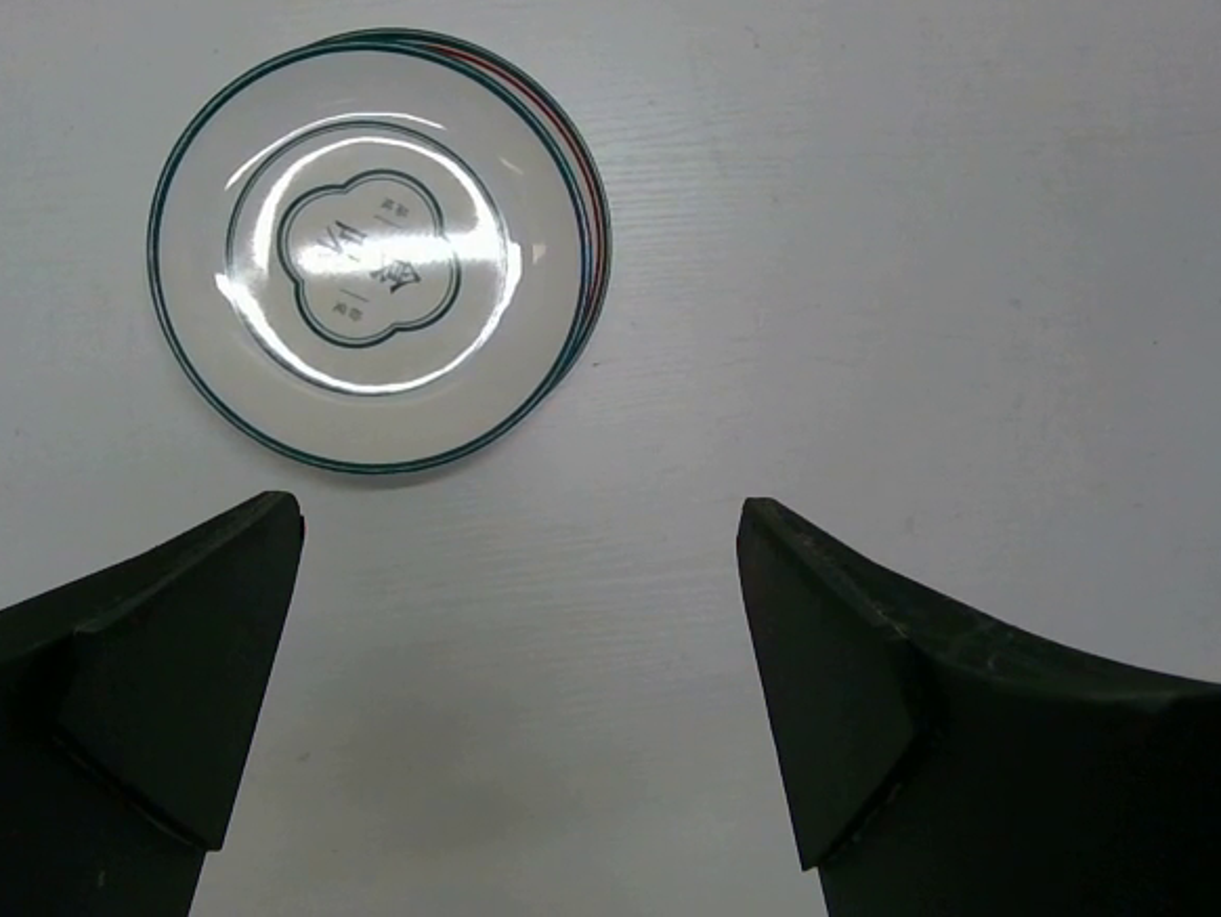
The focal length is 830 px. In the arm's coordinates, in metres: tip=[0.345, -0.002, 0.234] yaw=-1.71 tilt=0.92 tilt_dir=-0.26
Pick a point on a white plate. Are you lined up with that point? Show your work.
White plate: at (372, 257)
Spot straight below the gripper: (461, 471)
Error right in the picture ~ -0.038 m
Error up in the picture ~ 0.092 m
Picture right, in the arm's axes = (cos(yaw), sin(yaw)) = (cos(-1.71), sin(-1.71)) = (-0.139, -0.990)
Picture up, in the arm's axes = (-sin(yaw), cos(yaw)) = (0.990, -0.139)
Move = error right * picture right + error up * picture up = -0.038 * (-0.139, -0.990) + 0.092 * (0.990, -0.139) = (0.096, 0.025) m
Target = tip + move = (0.345, -0.002) + (0.096, 0.025) = (0.441, 0.023) m
Distance to move = sqrt(0.096**2 + 0.025**2) = 0.099 m
Lined up (within 0.02 m)? 0.099 >= 0.02, so no
